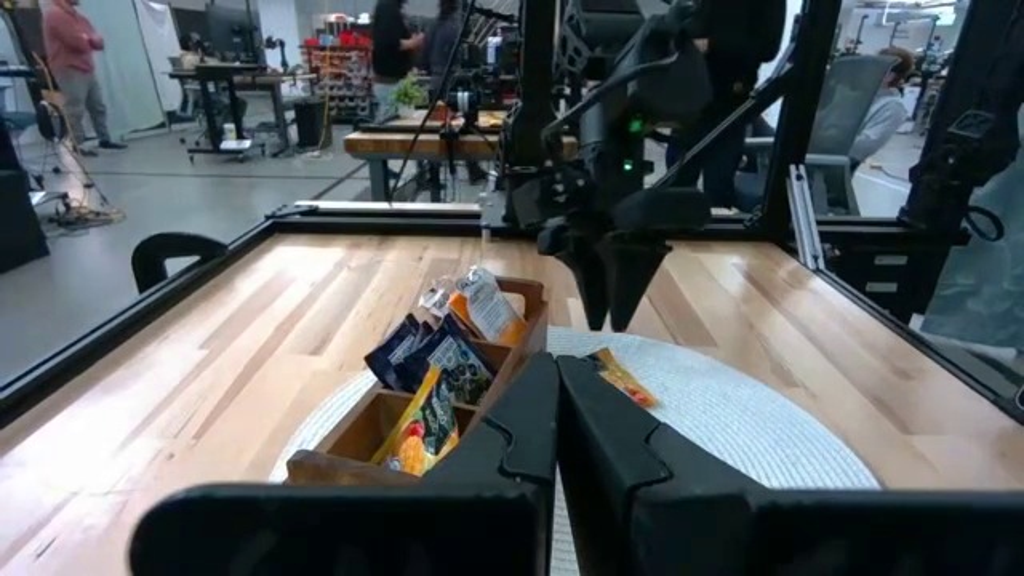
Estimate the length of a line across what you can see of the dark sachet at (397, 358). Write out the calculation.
True span: about 3.2 cm
Endpoints: (378, 378), (415, 341)
Span in the image = sqrt((415 - 378)^2 + (378 - 341)^2) = 52 px
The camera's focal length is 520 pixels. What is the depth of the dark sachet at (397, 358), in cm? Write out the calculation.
Depth = focal length * true span / span in the image = 520 * 3.2 / 52 = 32.0 cm
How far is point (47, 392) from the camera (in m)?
0.401
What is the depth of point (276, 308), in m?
0.551
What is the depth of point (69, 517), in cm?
29.3
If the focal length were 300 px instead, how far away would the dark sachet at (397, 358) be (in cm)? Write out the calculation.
Depth = focal length * true span / span in the image = 300 * 3.2 / 52 = 18.5 cm
